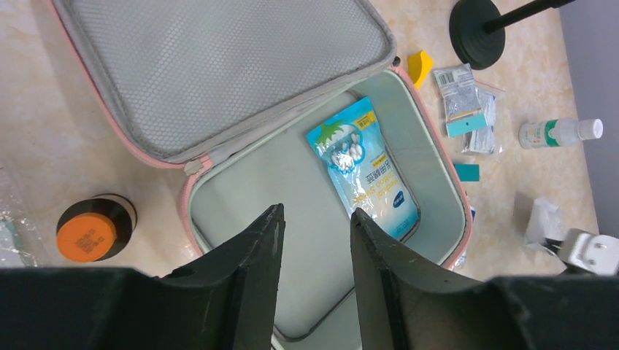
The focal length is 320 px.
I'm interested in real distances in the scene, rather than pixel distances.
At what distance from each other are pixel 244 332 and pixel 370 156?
312mm

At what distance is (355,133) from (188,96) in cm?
18.5

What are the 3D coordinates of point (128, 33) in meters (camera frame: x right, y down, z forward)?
(-0.143, -0.109, 0.241)

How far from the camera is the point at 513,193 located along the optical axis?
1.725 ft

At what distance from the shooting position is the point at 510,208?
1.716 ft

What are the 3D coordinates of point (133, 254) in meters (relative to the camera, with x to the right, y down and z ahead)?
(-0.164, 0.072, 0.285)

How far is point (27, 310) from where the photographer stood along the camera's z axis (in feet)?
0.103

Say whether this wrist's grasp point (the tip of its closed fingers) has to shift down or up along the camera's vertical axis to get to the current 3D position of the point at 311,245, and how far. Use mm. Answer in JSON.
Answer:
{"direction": "down", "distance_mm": 60}

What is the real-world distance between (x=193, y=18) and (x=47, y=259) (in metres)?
0.234

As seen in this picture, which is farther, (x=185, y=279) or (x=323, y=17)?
(x=323, y=17)

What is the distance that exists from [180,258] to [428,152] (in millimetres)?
279

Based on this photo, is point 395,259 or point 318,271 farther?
point 318,271

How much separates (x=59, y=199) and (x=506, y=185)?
1.934ft

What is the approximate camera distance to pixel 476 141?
0.472 meters

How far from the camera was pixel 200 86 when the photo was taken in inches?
9.81

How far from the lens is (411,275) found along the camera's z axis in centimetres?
7.3

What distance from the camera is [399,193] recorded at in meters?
0.392

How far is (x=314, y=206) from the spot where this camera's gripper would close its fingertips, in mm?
205

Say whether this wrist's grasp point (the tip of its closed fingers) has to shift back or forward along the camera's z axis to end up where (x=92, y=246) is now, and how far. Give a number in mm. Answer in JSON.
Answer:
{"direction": "forward", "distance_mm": 41}

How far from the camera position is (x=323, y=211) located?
35.9cm

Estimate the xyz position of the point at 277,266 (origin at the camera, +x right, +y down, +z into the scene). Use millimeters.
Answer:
(-15, 36, 123)

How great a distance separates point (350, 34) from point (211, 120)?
15.0 cm

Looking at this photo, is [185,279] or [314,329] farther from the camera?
[314,329]

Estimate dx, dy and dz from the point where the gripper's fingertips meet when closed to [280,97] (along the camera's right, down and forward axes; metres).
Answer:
(-0.028, -0.083, 0.108)

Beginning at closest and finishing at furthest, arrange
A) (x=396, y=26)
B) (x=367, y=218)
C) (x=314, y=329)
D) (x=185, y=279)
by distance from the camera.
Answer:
1. (x=185, y=279)
2. (x=367, y=218)
3. (x=314, y=329)
4. (x=396, y=26)

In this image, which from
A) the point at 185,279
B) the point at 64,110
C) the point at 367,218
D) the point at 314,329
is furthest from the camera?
the point at 314,329

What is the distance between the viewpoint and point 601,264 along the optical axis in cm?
34.4
